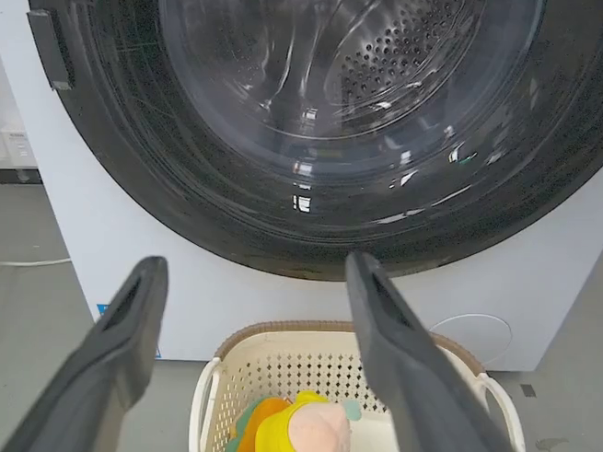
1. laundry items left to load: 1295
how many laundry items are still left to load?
there are 1295 laundry items left to load.
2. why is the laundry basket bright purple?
it isn't purple, the basket is a cream color with a tan rim.
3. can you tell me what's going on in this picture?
a gripper is reaching toward a basket with a colorful soft-looking toy in it, sitting in front of a white front-loading washing machine.
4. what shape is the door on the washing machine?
round, like a circle
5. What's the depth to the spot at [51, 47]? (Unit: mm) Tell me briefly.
Somewhere near 338 millimeters.
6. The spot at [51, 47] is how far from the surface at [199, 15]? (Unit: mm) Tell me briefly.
approx 125 millimeters
